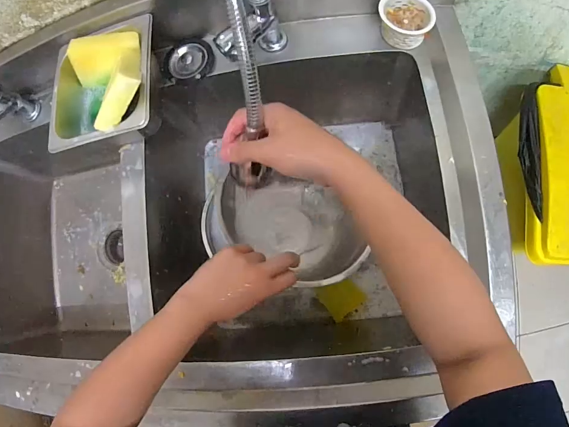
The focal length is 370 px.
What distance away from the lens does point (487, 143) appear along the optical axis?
0.426 meters

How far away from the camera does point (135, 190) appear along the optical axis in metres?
0.506

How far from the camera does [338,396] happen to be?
41.8cm

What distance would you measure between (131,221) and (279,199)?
219 millimetres

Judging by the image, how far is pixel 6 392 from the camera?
1.556 ft

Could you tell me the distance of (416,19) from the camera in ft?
1.519

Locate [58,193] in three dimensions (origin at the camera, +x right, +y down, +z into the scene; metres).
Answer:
(-0.580, -0.061, 0.834)

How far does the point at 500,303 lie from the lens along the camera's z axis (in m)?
0.401

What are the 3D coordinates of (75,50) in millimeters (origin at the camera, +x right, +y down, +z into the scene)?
(-290, -234, 427)

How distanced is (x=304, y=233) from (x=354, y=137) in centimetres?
32.3

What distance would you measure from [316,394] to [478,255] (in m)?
0.267

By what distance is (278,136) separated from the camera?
1.061ft

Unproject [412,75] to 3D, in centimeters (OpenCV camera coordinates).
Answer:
(19.7, -21.6, 52.9)

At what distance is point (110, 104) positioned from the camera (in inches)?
15.49

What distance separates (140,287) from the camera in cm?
48.9

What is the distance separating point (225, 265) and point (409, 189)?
0.465 metres
